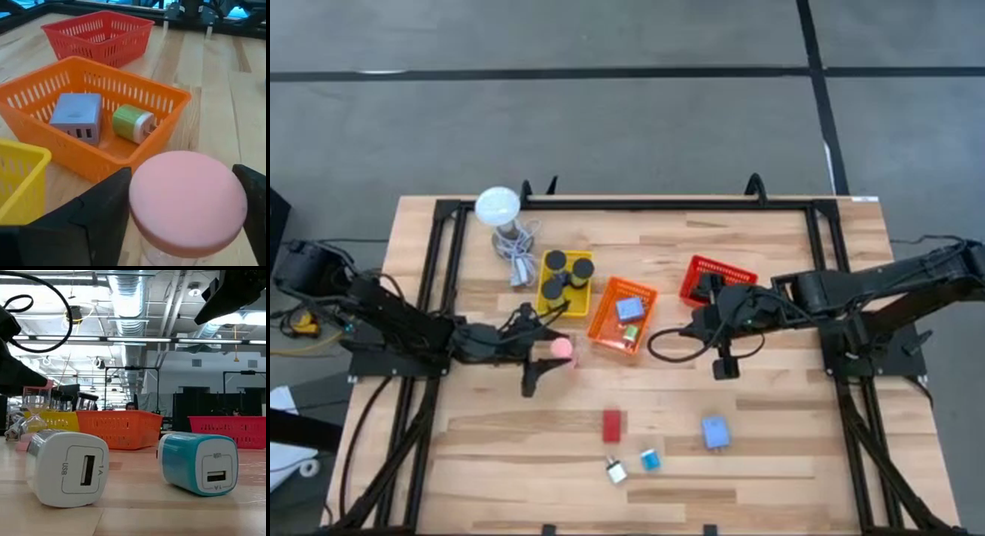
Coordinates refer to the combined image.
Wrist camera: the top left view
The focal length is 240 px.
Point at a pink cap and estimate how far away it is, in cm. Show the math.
Pixel: (187, 198)
Endpoints: (131, 208), (247, 208)
Size in the image = 247 - 131 = 116 px
True size ≈ 4.1 cm
Depth = focal length × true size / size in the image = 240 × 4.1 / 116 = 8.5 cm
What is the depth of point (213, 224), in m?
0.079
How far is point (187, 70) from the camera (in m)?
0.408
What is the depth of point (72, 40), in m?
0.331
